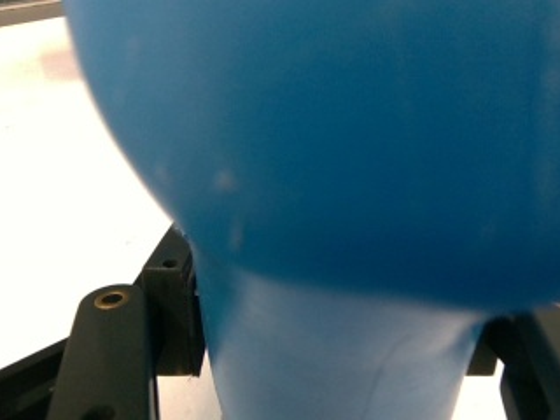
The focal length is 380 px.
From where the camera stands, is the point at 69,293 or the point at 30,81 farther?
the point at 30,81

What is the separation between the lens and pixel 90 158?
0.26 metres

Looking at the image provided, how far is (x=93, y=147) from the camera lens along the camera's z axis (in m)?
0.27

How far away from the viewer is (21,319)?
0.570 feet

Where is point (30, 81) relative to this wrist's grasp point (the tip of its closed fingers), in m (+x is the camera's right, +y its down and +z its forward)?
(-0.250, -0.132, 0.252)

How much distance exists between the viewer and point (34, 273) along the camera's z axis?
19.3 centimetres

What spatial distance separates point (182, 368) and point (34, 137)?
0.920 feet

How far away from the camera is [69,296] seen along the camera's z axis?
18.2 centimetres

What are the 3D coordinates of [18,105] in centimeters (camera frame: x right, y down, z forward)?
(-23.0, -9.1, 32.8)

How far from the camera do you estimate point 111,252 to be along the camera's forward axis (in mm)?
200

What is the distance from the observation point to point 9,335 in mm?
168

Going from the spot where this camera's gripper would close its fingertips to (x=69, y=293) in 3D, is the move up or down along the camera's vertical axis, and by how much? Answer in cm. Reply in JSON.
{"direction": "down", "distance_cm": 3.4}

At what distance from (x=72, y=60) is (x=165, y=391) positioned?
1.259 feet

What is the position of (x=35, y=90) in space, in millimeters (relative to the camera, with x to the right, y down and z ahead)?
(-228, -112, 349)

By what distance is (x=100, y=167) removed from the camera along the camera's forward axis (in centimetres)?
25.6

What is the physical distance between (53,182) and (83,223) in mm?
53

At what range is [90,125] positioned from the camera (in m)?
0.30

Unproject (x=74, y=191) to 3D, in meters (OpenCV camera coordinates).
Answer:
(-0.131, -0.012, 0.239)

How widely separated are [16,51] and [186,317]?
1.590ft

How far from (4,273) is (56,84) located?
23.2cm
